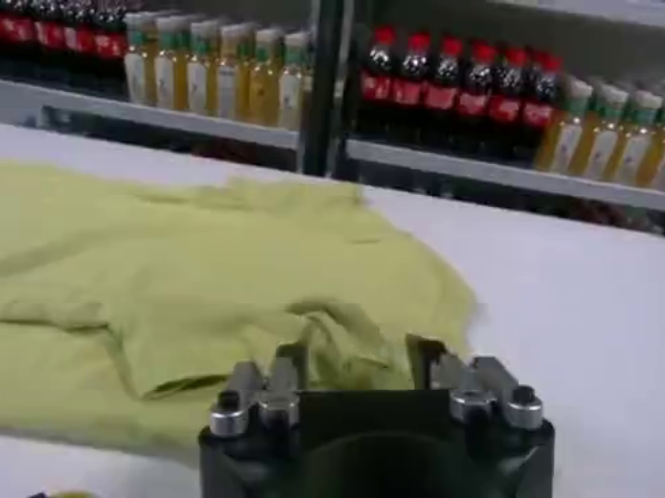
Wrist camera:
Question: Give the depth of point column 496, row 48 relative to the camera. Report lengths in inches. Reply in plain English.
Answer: Around 37.9 in.

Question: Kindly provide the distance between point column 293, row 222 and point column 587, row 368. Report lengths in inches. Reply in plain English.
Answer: That's roughly 10.6 in.

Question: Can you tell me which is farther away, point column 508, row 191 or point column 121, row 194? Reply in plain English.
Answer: Farther: point column 508, row 191

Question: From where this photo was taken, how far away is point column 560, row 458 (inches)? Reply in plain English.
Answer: 8.5 in.

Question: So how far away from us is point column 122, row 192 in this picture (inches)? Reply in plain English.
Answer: Point column 122, row 192 sits about 17.2 in away.

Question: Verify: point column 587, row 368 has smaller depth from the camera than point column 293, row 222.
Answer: Yes.

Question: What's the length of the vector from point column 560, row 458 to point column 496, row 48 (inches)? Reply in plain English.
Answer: They're about 37.5 in apart.

